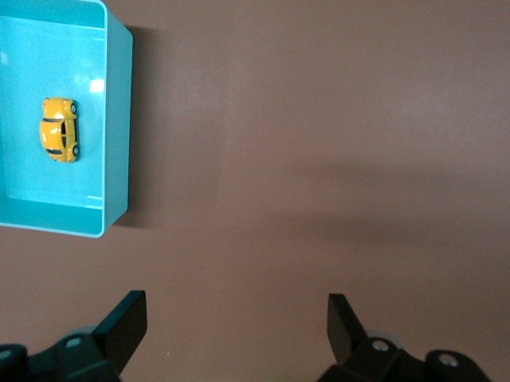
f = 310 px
Please estimate the real-world length of the car at pixel (60, 128), taking its longest visible dimension.
Answer:
around 10 cm
Distance, the bin at pixel (117, 120) to the car at pixel (60, 128)?
Answer:
around 11 cm
